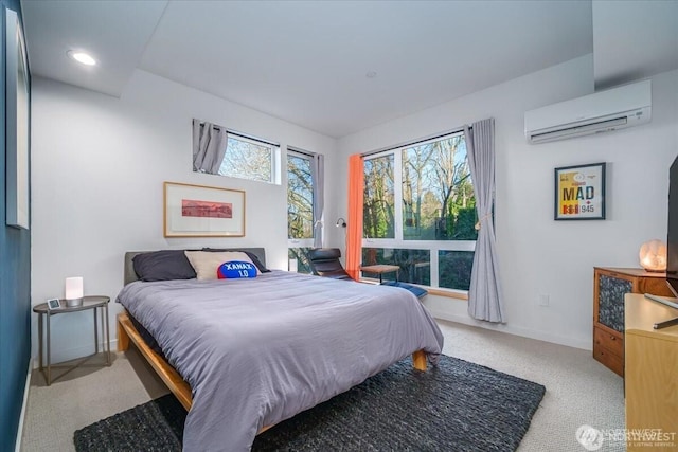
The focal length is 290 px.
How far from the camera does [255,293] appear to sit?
216cm

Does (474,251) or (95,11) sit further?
(474,251)

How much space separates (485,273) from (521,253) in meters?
0.42

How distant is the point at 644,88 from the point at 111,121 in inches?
181

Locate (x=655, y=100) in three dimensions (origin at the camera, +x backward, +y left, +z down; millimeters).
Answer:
(-2465, -2643, -1054)

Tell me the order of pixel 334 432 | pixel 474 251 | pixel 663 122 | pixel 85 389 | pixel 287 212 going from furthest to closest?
pixel 287 212, pixel 474 251, pixel 663 122, pixel 85 389, pixel 334 432

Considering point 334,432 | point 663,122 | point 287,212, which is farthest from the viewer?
point 287,212

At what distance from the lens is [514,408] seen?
5.84 feet

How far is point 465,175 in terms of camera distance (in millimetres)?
3641

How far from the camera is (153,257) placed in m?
2.76

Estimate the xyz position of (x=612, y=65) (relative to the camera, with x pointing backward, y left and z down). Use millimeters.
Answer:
(-2352, -2184, -1284)

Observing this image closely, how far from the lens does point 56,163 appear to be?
2.50 m

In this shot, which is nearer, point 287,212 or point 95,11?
point 95,11

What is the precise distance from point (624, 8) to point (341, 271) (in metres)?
3.68

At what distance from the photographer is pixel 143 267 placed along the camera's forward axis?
106 inches

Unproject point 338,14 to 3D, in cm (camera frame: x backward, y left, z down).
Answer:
(-220, 0, -158)

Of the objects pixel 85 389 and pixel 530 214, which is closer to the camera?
pixel 85 389

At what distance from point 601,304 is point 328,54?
3201 mm

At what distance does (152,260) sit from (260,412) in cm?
212

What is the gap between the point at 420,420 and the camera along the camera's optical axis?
1669 millimetres

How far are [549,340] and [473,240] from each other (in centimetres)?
124

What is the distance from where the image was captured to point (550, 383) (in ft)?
6.91

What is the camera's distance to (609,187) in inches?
105
